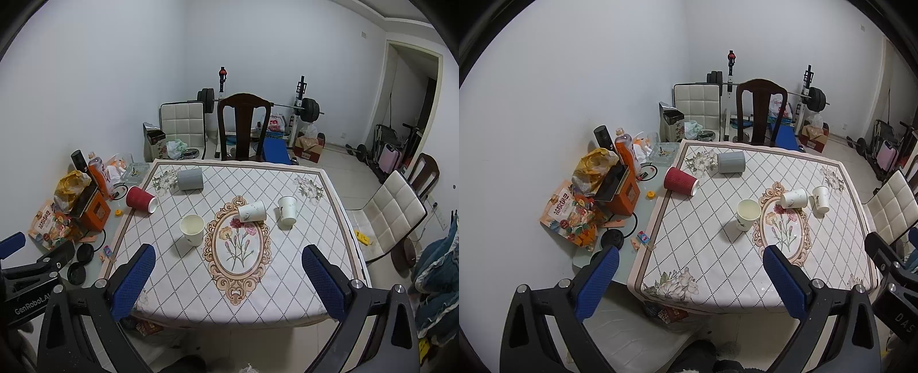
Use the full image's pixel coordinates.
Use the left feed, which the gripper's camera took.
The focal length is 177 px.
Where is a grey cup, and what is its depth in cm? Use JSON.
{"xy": [190, 178], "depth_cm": 68.8}
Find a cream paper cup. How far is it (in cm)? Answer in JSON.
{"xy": [192, 229], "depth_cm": 52.6}
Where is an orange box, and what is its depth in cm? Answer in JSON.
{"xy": [95, 212], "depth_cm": 53.4}
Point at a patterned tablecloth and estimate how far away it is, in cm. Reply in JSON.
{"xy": [258, 275], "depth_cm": 48.6}
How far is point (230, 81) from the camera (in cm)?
205.3
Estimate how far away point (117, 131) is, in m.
0.861
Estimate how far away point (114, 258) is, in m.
0.490
